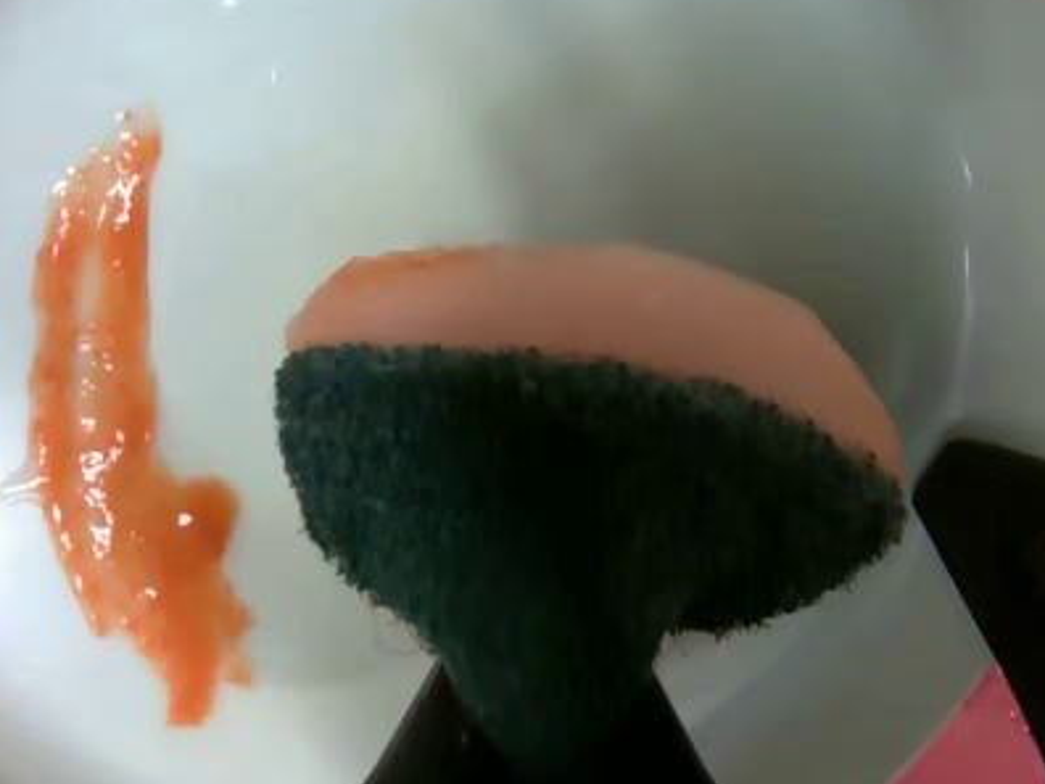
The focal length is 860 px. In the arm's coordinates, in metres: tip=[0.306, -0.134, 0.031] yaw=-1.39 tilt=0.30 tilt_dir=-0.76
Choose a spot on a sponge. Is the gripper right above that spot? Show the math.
Sponge: pixel (587, 497)
Going straight down, the gripper lands at: (478, 496)
Offset right in the image ≈ -0.002 m
Offset up in the image ≈ 0.029 m
Image right, in the arm's axes = (cos(yaw), sin(yaw)) = (cos(-1.39), sin(-1.39)) = (0.180, -0.984)
Image up, in the arm's axes = (-sin(yaw), cos(yaw)) = (0.984, 0.180)
Move = offset right · image right + offset up · image up = -0.002 · (0.180, -0.984) + 0.029 · (0.984, 0.180) = (0.028, 0.007) m
Target = tip + move = (0.306, -0.134) + (0.028, 0.007) = (0.334, -0.127) m
Distance to move = √(0.028² + 0.007²) = 0.029 m
Lined up (within 0.02 m)? 0.029 ≥ 0.02, so no
